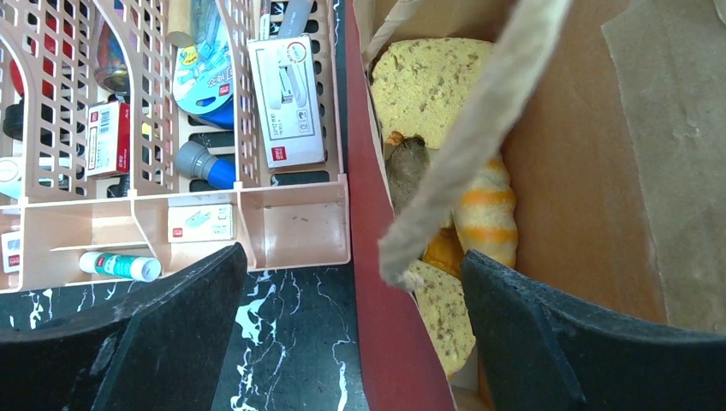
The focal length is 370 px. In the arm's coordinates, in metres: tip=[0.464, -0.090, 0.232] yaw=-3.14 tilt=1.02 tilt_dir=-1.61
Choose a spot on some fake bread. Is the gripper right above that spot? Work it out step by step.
Fake bread: at (439, 295)
Spot straight below the gripper: (342, 261)
Offset right in the image ≈ 0.080 m
Offset up in the image ≈ -0.028 m
Image right, in the arm's axes = (cos(yaw), sin(yaw)) = (cos(-3.14), sin(-3.14)) = (-1.000, -0.002)
Image up, in the arm's axes = (-sin(yaw), cos(yaw)) = (0.002, -1.000)
Move = offset right * image right + offset up * image up = 0.080 * (-1.000, -0.002) + (-0.028) * (0.002, -1.000) = (-0.080, 0.028) m
Goal = tip + move = (0.464, -0.090) + (-0.080, 0.028) = (0.384, -0.062) m
Length of the move = sqrt((-0.080)^2 + 0.028^2) = 0.085 m
Lined up (within 0.02 m)? 0.085 >= 0.02, so no
